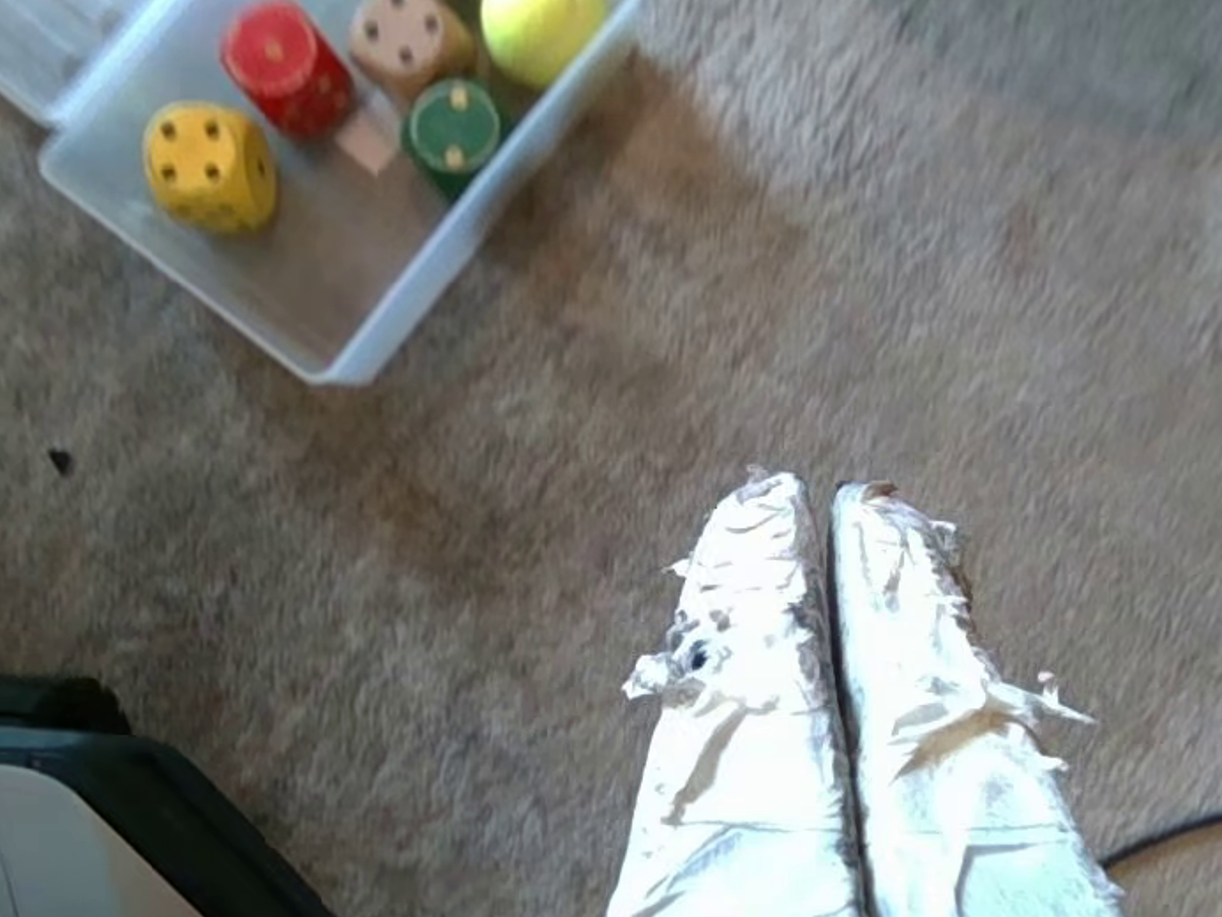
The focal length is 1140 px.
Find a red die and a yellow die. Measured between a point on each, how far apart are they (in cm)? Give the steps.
Red die: at (288, 73), depth ≈ 58.5 cm
Yellow die: at (211, 170), depth ≈ 58.3 cm
Difference in the image plane ≈ 6.4 cm
Depth difference = 58.5 − 58.3 = 0.2 cm
Total distance = √(difference in the image plane² + depth difference²) = √(6.4² + 0.2²) = 6.4 cm
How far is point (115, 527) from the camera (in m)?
0.631
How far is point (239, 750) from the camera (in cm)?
63.2
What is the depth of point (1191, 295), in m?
0.647
